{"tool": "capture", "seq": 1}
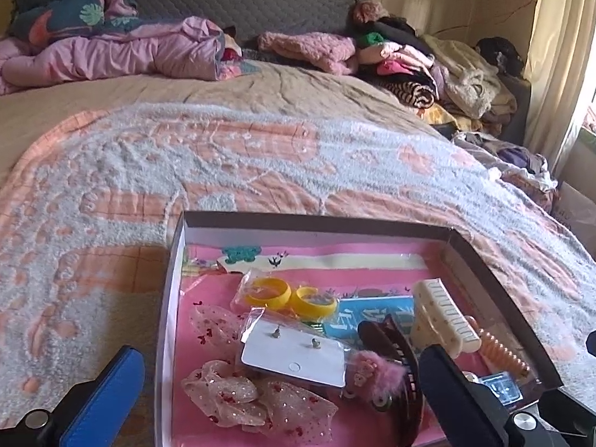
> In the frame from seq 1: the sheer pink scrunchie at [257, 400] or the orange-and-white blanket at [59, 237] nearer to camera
the sheer pink scrunchie
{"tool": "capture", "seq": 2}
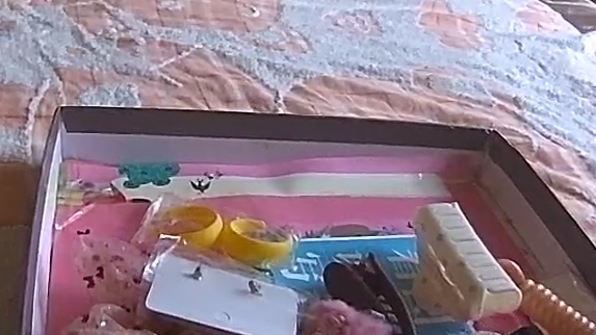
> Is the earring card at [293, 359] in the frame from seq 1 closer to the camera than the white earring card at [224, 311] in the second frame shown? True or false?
true
